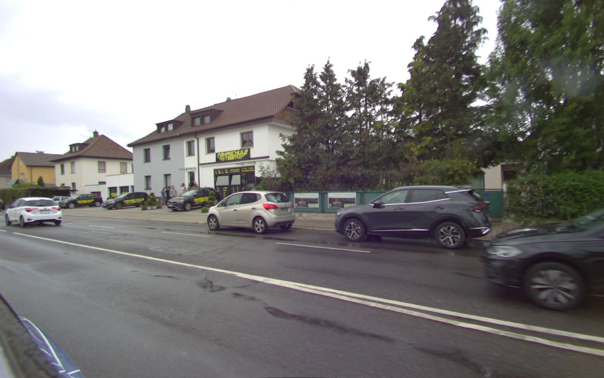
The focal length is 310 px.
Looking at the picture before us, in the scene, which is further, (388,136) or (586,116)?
(388,136)

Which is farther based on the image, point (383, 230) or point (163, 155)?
point (163, 155)

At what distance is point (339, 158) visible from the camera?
595 inches

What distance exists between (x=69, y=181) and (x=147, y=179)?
19.4 meters

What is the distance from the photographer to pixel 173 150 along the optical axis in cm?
3082

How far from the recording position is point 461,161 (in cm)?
1145

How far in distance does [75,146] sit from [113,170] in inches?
253

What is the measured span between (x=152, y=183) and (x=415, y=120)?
27.3m

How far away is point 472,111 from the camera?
12.4 metres

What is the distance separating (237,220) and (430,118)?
364 inches

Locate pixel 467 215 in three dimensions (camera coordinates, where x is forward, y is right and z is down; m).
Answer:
(7.81, 4.23, 0.67)

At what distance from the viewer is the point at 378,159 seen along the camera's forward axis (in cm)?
1362

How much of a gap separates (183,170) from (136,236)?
19.3 metres

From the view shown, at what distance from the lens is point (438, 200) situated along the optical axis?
8253 millimetres

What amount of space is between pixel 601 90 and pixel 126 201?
32.2 meters

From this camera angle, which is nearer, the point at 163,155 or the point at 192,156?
the point at 192,156

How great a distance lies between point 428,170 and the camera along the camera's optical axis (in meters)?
12.0

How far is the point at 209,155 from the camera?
27856 mm

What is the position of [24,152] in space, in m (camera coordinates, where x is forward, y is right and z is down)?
(59.38, -51.64, -6.45)

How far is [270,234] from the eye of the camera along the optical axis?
11236mm

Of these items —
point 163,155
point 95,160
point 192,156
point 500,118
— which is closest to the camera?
point 500,118

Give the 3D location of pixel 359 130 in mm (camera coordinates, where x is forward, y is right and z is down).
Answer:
(15007, 2947, -2655)

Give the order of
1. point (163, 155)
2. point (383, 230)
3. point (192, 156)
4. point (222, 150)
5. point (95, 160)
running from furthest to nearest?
point (95, 160) → point (163, 155) → point (192, 156) → point (222, 150) → point (383, 230)
